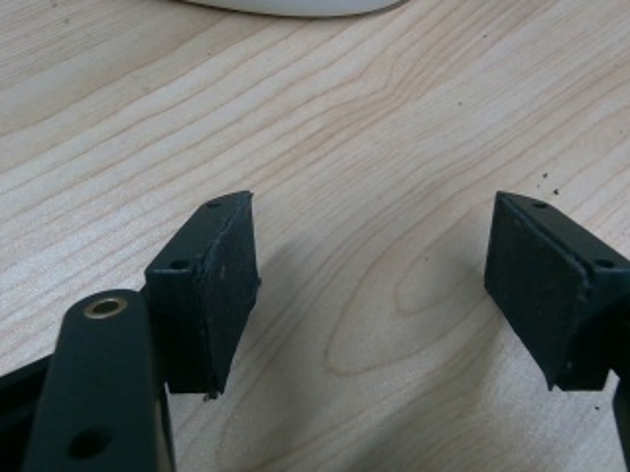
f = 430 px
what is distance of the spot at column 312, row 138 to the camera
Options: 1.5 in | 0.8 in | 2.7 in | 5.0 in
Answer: 5.0 in
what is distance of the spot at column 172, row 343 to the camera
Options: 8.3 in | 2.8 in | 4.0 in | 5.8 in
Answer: 2.8 in
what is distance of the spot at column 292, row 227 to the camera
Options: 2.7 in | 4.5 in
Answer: 4.5 in
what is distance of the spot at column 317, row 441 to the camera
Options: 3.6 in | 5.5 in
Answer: 3.6 in
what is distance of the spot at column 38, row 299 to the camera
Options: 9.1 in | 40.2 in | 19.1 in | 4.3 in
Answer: 4.3 in
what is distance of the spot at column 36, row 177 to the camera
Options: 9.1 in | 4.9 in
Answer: 4.9 in
